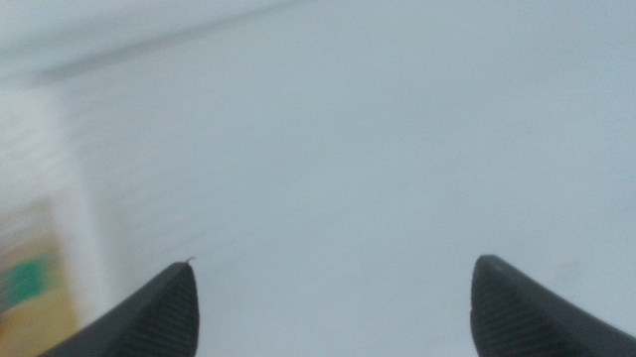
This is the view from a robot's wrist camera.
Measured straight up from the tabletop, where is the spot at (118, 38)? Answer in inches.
1.1 inches
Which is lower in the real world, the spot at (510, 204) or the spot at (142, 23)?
the spot at (510, 204)
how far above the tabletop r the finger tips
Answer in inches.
11.2 inches
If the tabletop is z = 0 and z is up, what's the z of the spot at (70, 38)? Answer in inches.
1.7 inches
